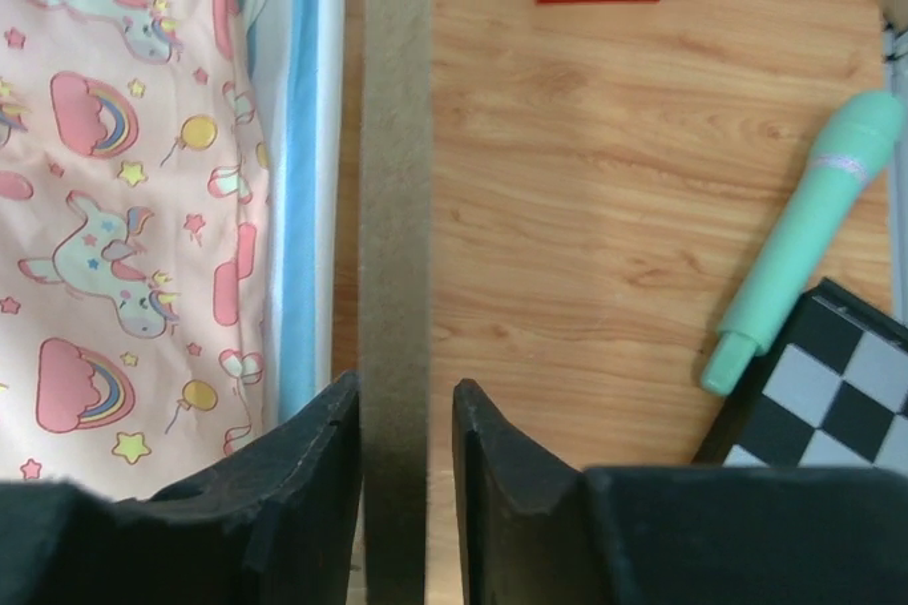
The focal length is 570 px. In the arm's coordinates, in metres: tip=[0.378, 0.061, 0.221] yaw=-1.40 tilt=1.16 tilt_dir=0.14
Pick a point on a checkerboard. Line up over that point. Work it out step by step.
Checkerboard: at (856, 398)
Where the gripper would land: (407, 384)
Error right in the image ≈ 0.261 m
Error up in the image ≈ 0.021 m, ignoring height (the point only appears below the landing spot because of the viewpoint)
Image right, in the arm's axes = (cos(yaw), sin(yaw)) = (cos(-1.40), sin(-1.40)) = (0.170, -0.985)
Image up, in the arm's axes = (-sin(yaw), cos(yaw)) = (0.985, 0.170)
Move = error right × image right + error up × image up = 0.261 × (0.170, -0.985) + 0.021 × (0.985, 0.170) = (0.065, -0.254) m
New position = tip + move = (0.378, 0.061) + (0.065, -0.254) = (0.443, -0.193) m
Length of the move = √(0.065² + (-0.254)²) = 0.262 m
Lined up already (within 0.02 m)? 0.262 ≥ 0.02, so no
